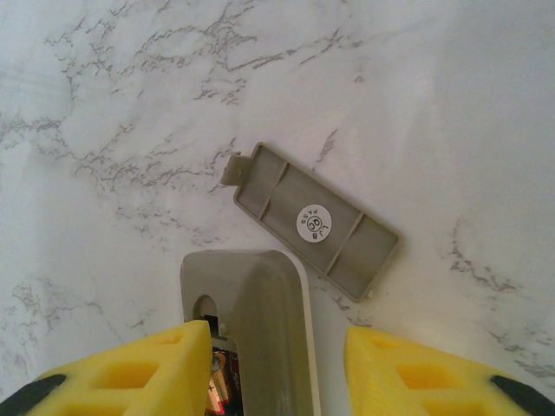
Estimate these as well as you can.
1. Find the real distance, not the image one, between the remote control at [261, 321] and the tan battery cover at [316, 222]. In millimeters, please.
33 millimeters
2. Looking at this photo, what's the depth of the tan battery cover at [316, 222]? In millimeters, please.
102 millimeters
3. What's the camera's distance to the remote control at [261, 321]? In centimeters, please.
9.2 centimeters
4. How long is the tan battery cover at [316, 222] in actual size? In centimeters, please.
5.8 centimeters
